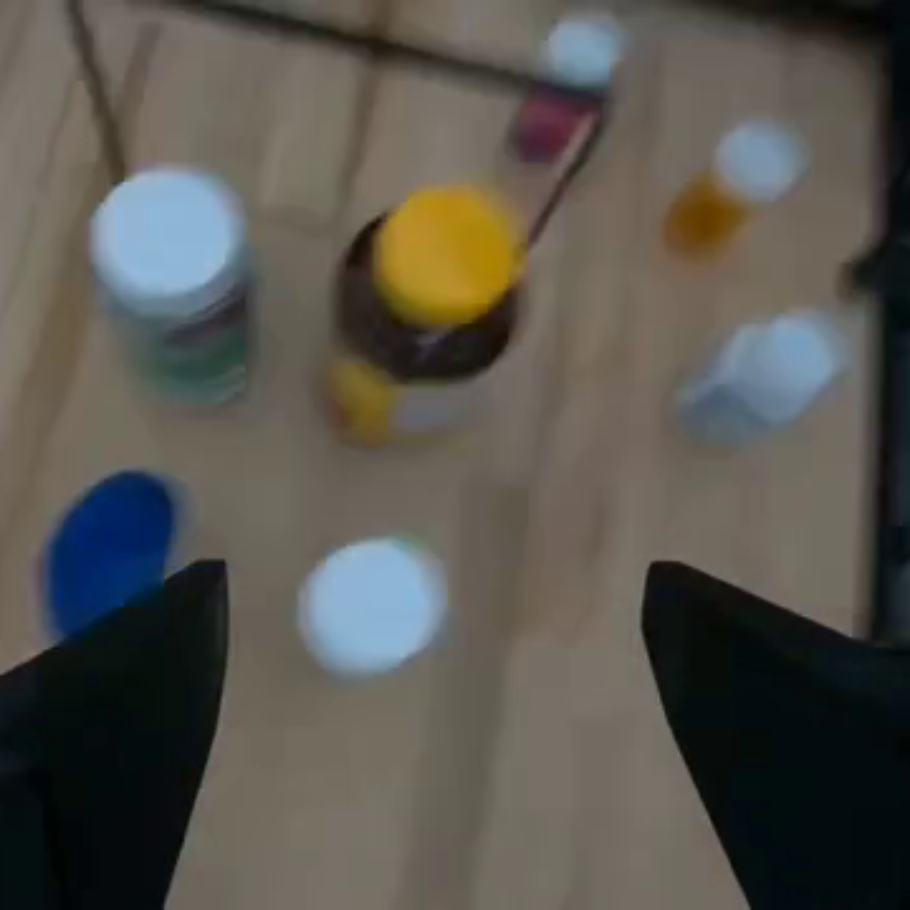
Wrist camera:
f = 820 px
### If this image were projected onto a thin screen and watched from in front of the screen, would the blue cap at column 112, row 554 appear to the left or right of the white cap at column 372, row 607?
Left

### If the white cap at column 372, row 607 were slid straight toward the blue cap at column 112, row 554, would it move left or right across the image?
Left

